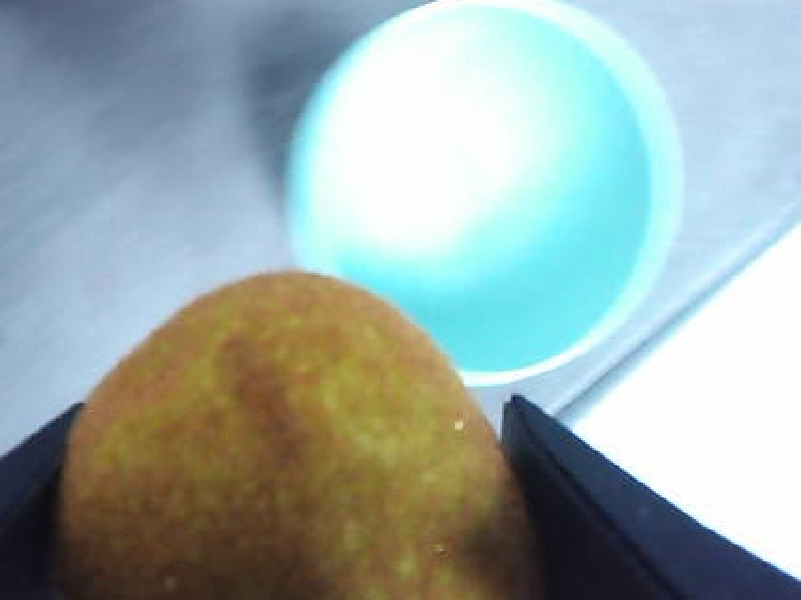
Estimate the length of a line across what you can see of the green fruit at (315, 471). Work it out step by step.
Physical size ~ 5.0 cm
Opposite edges: (64, 471), (508, 471)
Apparent size = 508 - 64 = 444 px
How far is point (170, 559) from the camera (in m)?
0.084
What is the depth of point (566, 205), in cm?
29.9
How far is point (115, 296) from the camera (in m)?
0.304
